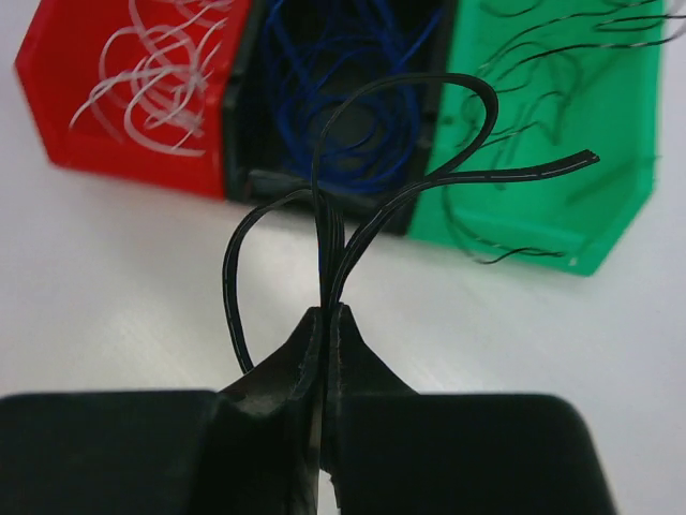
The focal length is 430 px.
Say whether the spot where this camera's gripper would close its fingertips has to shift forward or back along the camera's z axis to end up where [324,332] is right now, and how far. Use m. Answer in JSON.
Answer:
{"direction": "back", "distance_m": 0.034}

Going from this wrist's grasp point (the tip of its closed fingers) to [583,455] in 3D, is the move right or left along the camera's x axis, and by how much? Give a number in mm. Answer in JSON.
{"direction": "right", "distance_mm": 23}

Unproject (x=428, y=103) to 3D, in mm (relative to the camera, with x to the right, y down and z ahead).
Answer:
(46, -87, 235)

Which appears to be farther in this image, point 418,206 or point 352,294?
point 352,294

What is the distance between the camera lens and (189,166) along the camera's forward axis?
0.870ft

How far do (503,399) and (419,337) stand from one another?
258 millimetres

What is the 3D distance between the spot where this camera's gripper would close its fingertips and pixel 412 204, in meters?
0.128

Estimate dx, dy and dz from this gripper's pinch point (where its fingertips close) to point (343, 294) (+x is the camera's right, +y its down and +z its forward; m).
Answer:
(0.004, 0.004, 0.141)

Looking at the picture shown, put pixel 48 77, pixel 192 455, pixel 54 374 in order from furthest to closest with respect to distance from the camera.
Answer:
pixel 54 374 > pixel 48 77 > pixel 192 455

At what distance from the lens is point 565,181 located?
30.6cm

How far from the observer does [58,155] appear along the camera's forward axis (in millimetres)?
272

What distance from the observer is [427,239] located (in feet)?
0.912

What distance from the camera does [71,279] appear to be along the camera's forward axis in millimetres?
286

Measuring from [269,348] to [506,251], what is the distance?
0.168 m

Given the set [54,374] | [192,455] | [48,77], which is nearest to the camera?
[192,455]

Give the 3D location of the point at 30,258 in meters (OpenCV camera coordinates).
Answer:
(-0.216, -0.002, 0.288)

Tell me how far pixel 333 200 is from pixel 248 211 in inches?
2.81

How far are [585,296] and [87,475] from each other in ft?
1.054

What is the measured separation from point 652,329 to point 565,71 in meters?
0.199

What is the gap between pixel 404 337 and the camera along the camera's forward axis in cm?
28.5

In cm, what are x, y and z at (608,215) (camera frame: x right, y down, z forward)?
(15.6, -2.7, 24.9)

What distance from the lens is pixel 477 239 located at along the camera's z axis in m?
0.270

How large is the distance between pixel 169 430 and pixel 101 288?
0.295m

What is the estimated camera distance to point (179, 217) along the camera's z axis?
296 mm

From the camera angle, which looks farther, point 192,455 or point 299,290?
point 299,290

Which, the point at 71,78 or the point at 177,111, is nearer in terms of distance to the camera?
the point at 71,78

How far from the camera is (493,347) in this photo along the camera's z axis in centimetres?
28.5
